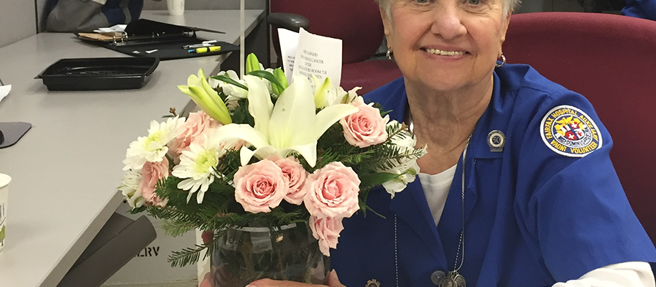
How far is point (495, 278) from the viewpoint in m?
1.28

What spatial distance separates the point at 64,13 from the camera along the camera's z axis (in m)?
3.58

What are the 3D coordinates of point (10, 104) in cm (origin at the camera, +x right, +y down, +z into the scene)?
(-79, -10, 227)

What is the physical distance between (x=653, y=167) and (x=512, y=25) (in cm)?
35

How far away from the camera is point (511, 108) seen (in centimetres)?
131

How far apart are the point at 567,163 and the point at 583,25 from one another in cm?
46

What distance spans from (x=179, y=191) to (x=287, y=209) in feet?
0.36

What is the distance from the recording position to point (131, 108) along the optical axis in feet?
7.19

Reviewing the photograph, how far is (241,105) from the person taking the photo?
3.08 feet

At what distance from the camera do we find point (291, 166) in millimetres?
857

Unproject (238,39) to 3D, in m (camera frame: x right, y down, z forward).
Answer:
(-0.33, -0.39, 3.36)

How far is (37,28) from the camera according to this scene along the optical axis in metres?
3.57

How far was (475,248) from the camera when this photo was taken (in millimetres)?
1319

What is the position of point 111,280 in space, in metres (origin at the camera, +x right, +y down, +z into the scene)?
(-0.51, 0.32, 2.15)

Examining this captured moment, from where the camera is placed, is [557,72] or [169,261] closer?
[169,261]

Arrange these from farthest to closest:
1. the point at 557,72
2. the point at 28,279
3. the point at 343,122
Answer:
the point at 557,72 > the point at 28,279 > the point at 343,122

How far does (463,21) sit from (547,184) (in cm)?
28

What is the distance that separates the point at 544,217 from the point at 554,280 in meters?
0.09

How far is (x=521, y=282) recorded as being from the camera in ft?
4.20

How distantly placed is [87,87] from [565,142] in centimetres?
158

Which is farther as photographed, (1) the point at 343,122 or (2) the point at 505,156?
(2) the point at 505,156

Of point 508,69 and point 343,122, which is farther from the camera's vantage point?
point 508,69

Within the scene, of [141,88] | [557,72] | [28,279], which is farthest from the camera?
[141,88]
